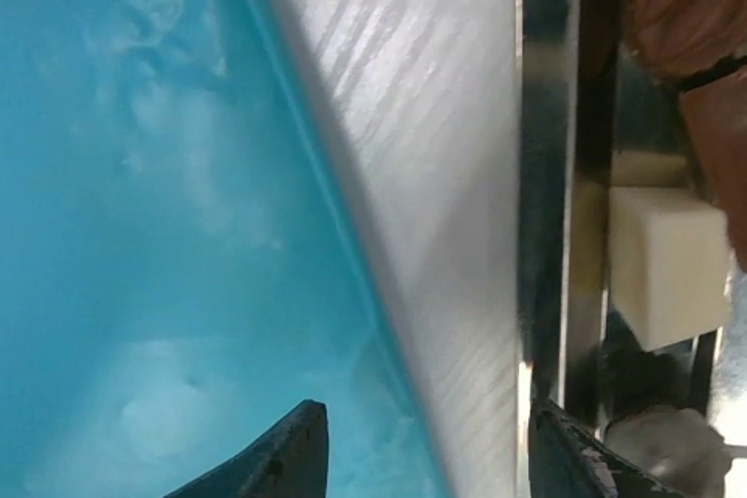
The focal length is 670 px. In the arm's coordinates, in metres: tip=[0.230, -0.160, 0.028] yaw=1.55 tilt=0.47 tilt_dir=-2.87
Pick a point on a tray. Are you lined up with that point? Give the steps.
Tray: pixel (68, 286)
Going straight down, the gripper lands at: (436, 370)
Offset right in the image ≈ -0.094 m
Offset up in the image ≈ 0.019 m
Image right, in the arm's axes = (cos(yaw), sin(yaw)) = (cos(1.55), sin(1.55)) = (0.021, 1.000)
Image up, in the arm's axes = (-sin(yaw), cos(yaw)) = (-1.000, 0.021)
Move = offset right × image right + offset up × image up = -0.094 × (0.021, 1.000) + 0.019 × (-1.000, 0.021) = (-0.021, -0.094) m
Target = tip + move = (0.230, -0.160) + (-0.021, -0.094) = (0.209, -0.254) m
Distance to move = √((-0.021)² + (-0.094)²) = 0.096 m
Lined up (within 0.02 m)? 0.096 ≥ 0.02, so no
